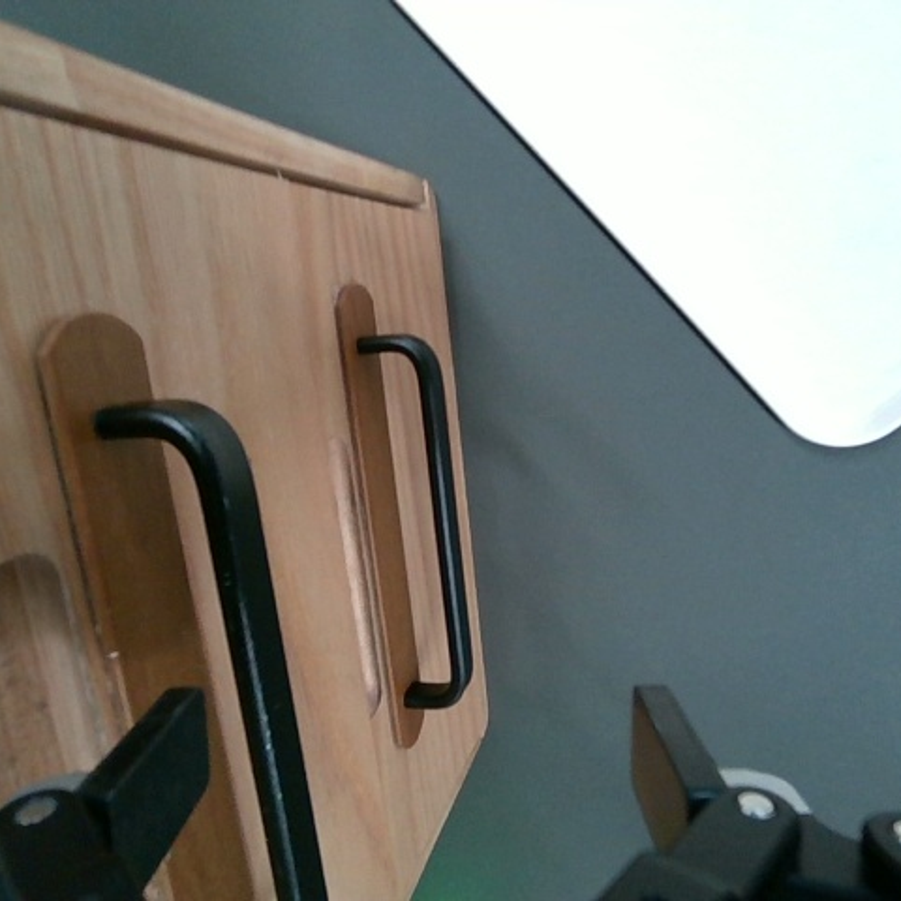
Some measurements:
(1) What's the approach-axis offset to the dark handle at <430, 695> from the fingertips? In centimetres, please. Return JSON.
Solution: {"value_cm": 16.5}
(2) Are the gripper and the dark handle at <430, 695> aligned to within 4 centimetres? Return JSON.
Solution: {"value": false}
